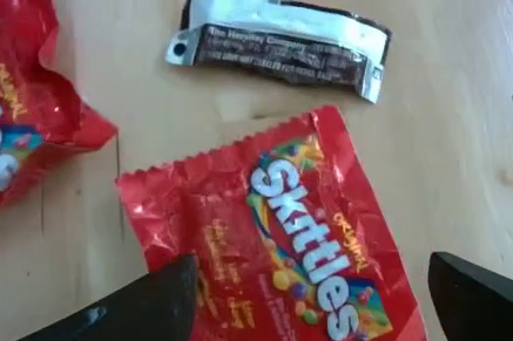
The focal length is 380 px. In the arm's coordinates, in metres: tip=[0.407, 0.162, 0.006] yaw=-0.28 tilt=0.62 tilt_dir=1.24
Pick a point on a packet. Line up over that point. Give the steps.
Packet: at (304, 42)
Where the gripper would land: (323, 274)
Offset right in the picture ≈ -0.005 m
Offset up in the picture ≈ 0.077 m
Picture right, in the arm's axes = (cos(yaw), sin(yaw)) = (cos(-0.28), sin(-0.28)) = (0.961, -0.276)
Picture up, in the arm's axes = (-sin(yaw), cos(yaw)) = (0.276, 0.961)
Move = offset right × picture right + offset up × picture up = -0.005 × (0.961, -0.276) + 0.077 × (0.276, 0.961) = (0.016, 0.075) m
New position = tip + move = (0.407, 0.162) + (0.016, 0.075) = (0.423, 0.237) m
Length of the move = √(0.016² + 0.075²) = 0.077 m
Already lined up (within 0.02 m)? 0.077 ≥ 0.02, so no
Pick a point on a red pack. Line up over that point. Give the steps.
Red pack: at (309, 326)
Where the gripper would land: (323, 274)
Offset right in the picture ≈ -0.004 m
Offset up in the picture ≈ -0.015 m
Picture right, in the arm's axes = (cos(yaw), sin(yaw)) = (cos(-0.28), sin(-0.28)) = (0.961, -0.276)
Picture up, in the arm's axes = (-sin(yaw), cos(yaw)) = (0.276, 0.961)
Move = offset right × picture right + offset up × picture up = -0.004 × (0.961, -0.276) + (-0.015) × (0.276, 0.961) = (-0.008, -0.013) m
New position = tip + move = (0.407, 0.162) + (-0.008, -0.013) = (0.399, 0.149) m
Length of the move = √((-0.008)² + (-0.013)²) = 0.015 m
Already lined up (within 0.02 m)? 0.015 < 0.02, so yes
